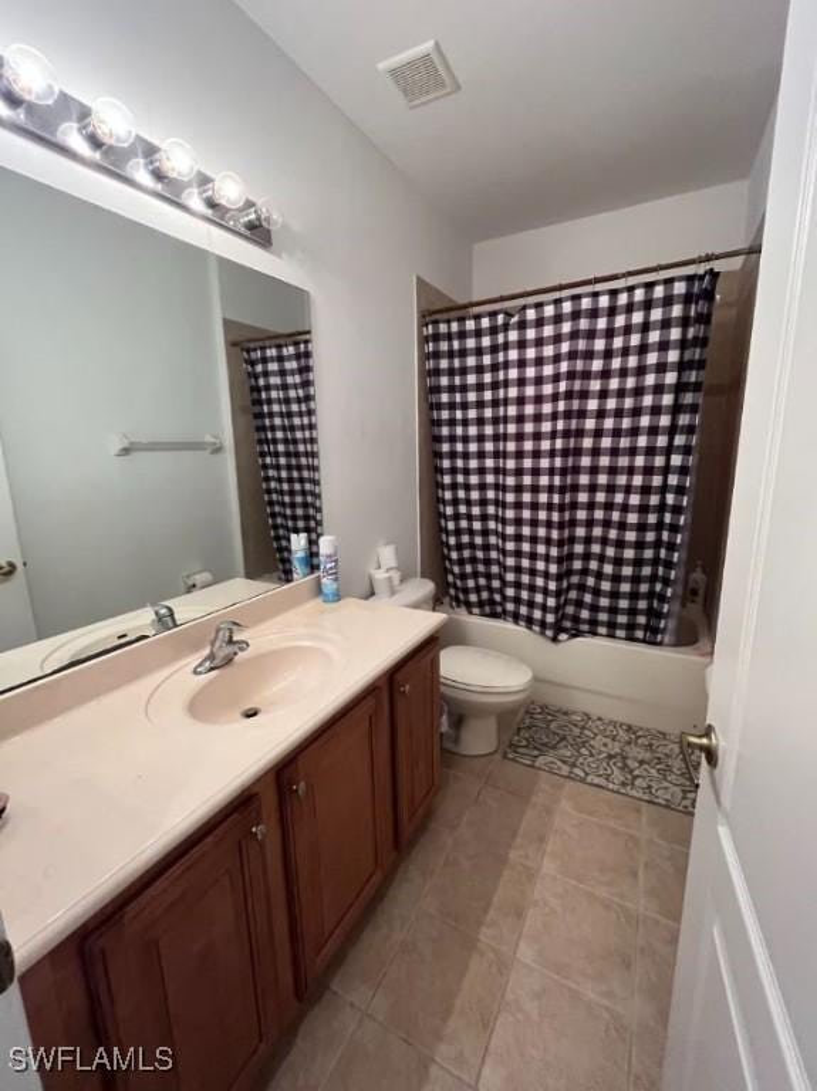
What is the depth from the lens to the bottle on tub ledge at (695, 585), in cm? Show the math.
Edges: (699, 561), (694, 607)
True span parallel to the image plane ≈ 24.2 cm
Apparent span = √((699 - 694)² + (607 - 561)²) = 46 px
Focal length ≈ 450 px
Depth = focal length · true span / apparent span = 450 · 24.2 / 46 = 236.7 cm
